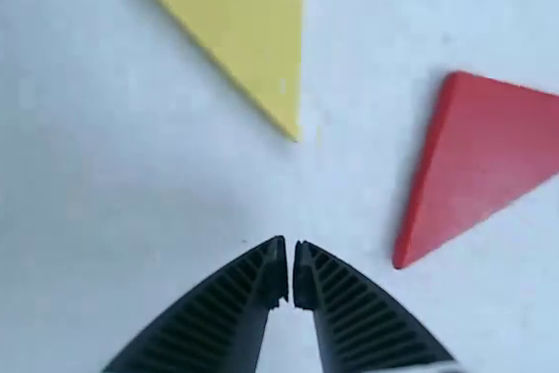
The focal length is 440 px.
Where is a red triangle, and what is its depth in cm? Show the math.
Location: (496, 159)
Edges: (440, 85), (511, 201)
Size in the image = sqrt((511 - 440)^2 + (201 - 85)^2) = 136 px
Physical size: about 4.8 cm
Depth = focal length * physical size / size in the image = 440 * 4.8 / 136 = 15.5 cm
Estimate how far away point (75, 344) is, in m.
0.153
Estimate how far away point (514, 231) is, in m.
0.165
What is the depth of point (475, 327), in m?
0.170
